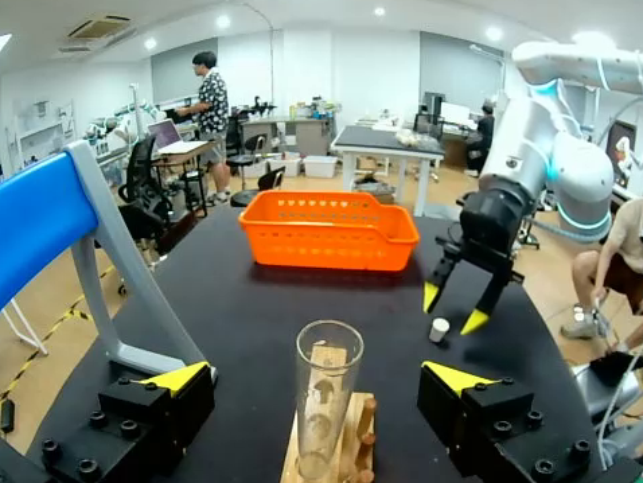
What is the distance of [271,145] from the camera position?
3786 millimetres

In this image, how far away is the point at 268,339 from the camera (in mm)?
343

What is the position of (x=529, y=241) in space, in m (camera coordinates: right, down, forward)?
(1.941, -0.038, 2.156)

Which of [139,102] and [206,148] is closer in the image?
[206,148]

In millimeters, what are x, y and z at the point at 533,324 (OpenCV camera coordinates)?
(340, 125, 349)

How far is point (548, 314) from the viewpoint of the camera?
4.600ft

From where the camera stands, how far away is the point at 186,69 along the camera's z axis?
14.790 ft

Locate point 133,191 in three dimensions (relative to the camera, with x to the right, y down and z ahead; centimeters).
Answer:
(-97.1, -27.8, 124.1)

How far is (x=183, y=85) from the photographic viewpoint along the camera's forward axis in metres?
4.67

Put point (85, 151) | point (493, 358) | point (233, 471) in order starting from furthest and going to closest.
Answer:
point (493, 358)
point (233, 471)
point (85, 151)

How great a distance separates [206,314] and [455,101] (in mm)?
5502

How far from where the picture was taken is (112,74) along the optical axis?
3.54 m

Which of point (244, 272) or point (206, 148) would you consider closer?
point (244, 272)

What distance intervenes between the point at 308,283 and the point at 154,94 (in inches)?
255.38

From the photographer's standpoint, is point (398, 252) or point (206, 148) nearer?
point (398, 252)

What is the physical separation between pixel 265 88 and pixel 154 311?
5.33 metres

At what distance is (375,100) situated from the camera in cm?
453.6

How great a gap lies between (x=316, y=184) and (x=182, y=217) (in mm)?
1599

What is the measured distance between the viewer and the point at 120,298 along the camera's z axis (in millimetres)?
1527

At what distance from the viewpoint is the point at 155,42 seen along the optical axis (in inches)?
135.95

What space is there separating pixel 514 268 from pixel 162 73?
667.4 centimetres

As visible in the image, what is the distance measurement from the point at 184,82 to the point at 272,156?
311.1 cm

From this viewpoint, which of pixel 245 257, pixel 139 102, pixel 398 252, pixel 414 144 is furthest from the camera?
pixel 139 102
